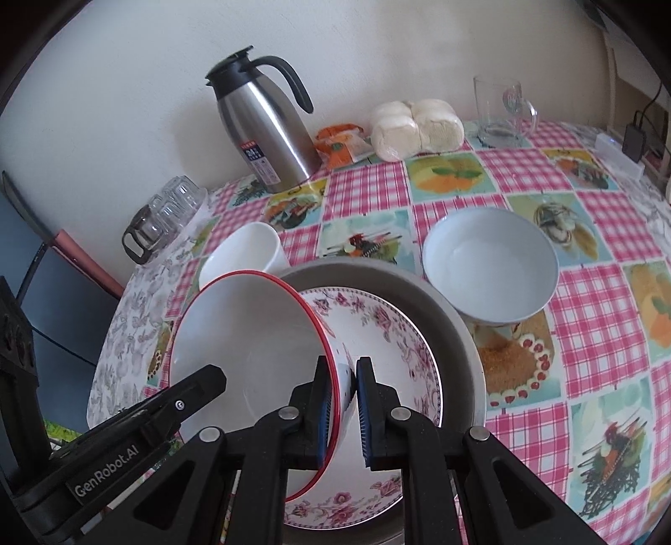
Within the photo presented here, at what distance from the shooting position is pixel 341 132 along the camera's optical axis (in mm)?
401

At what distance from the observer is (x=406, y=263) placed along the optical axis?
261 mm

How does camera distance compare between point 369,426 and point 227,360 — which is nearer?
point 369,426

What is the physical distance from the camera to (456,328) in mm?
147

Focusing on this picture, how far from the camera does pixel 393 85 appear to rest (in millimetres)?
378

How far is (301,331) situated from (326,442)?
8.8 cm

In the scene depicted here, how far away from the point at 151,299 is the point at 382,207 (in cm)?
48.2

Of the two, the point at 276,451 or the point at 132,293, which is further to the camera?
the point at 132,293

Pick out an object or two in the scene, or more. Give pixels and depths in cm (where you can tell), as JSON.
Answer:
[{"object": "checked tablecloth", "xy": [587, 319]}, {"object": "round metal pan", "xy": [444, 319], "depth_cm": 15.4}, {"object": "orange packet", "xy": [340, 146], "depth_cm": 37.5}, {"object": "squarish white bowl", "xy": [243, 255], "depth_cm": 31.7}, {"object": "steel thermos jug", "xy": [264, 129], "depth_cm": 34.0}, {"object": "round white bowl", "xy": [490, 268], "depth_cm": 19.5}]

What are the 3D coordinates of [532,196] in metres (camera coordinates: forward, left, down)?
(0.241, -0.243, -0.126)

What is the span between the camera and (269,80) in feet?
0.987

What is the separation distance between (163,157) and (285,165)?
45.8cm

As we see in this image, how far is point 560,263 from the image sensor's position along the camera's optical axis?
19.1cm

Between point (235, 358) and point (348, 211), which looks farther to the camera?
point (348, 211)

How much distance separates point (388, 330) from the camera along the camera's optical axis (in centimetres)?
18.2

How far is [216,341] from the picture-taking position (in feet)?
0.495

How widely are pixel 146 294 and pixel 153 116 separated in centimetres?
46.7

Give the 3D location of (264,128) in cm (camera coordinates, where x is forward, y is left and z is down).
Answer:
(33.9, 12.2, -26.9)
